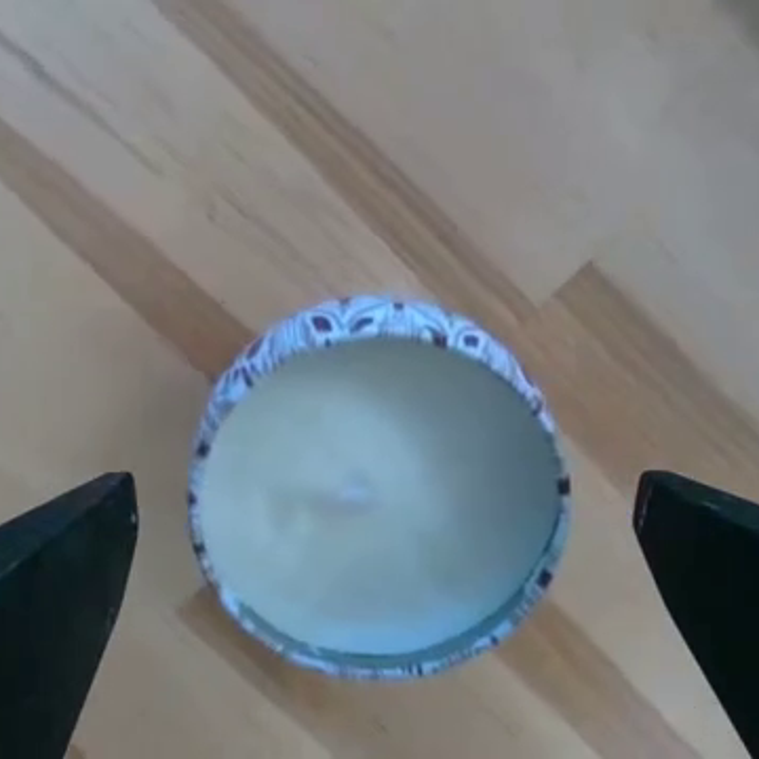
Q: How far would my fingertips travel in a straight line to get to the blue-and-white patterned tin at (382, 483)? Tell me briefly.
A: From the end effector fingertips to the blue-and-white patterned tin at (382, 483) it is 0.6 centimetres.
